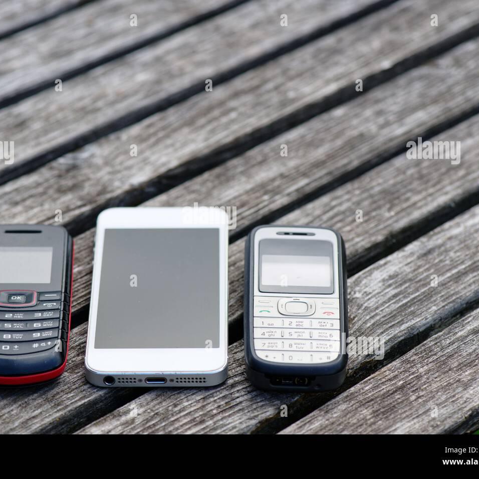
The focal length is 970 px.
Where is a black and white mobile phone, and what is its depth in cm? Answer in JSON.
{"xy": [295, 308], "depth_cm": 40.9}
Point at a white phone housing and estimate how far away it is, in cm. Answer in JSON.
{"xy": [159, 357], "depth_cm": 40.1}
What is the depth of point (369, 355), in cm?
41.5
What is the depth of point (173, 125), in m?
0.507
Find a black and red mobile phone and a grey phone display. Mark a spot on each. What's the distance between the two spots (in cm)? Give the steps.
Black and red mobile phone: at (16, 304), depth ≈ 41.1 cm
Grey phone display: at (159, 289), depth ≈ 41.9 cm
Difference in the image plane ≈ 6.0 cm
Depth difference = 41.9 - 41.1 = 0.8 cm
Straight-line distance = √(difference in the image plane² + depth difference²) = √(6.0² + 0.8²) = 6.1 cm
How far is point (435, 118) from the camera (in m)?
0.507
